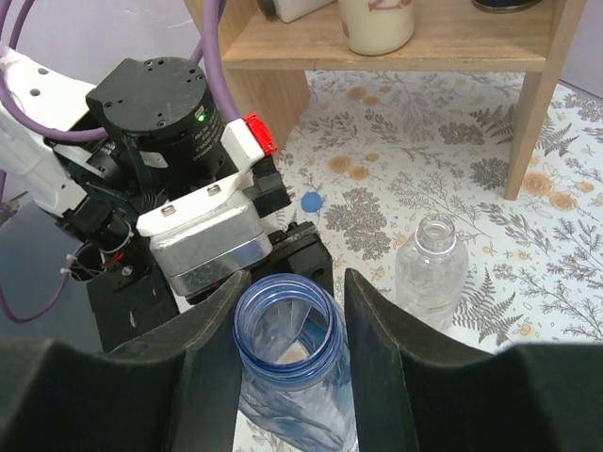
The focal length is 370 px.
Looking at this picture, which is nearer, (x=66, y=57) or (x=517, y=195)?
(x=517, y=195)

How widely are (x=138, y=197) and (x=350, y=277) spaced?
0.650 feet

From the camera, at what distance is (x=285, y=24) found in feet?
1.609

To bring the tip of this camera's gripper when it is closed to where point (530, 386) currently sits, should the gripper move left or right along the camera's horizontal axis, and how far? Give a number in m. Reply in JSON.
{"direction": "right", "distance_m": 0.022}

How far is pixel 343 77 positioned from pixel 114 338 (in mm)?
628

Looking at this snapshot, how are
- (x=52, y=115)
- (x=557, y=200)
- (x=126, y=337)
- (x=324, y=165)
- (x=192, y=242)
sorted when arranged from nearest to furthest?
(x=192, y=242)
(x=52, y=115)
(x=557, y=200)
(x=126, y=337)
(x=324, y=165)

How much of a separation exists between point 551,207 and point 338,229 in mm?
285

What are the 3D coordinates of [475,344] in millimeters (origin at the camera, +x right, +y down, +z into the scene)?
(198, 130, 419)

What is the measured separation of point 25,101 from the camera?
0.830 ft

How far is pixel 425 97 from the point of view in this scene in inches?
25.86

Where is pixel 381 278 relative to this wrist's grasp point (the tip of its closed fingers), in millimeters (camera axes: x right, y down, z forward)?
(107, 45, 343)

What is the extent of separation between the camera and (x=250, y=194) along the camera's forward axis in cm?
15.0

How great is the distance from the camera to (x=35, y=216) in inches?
30.06

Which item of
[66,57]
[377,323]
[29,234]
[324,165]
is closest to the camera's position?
[377,323]

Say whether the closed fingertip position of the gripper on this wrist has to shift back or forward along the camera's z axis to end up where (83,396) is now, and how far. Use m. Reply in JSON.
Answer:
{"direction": "back", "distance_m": 0.118}

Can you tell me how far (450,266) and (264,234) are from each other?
0.205m

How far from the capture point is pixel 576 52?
56.7 cm

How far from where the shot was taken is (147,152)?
7.71 inches

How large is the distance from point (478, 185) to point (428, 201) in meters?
0.075

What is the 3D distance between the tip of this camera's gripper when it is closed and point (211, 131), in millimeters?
101

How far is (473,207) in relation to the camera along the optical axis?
1.686 ft

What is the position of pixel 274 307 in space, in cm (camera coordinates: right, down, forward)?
(-0.9, 2.5, 12.2)

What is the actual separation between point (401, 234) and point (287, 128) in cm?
30.3

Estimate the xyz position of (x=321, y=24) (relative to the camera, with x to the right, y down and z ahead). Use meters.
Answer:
(0.025, -0.261, 0.468)

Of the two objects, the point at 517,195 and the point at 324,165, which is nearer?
the point at 517,195

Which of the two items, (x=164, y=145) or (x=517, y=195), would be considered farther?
(x=517, y=195)

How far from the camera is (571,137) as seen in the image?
0.535m
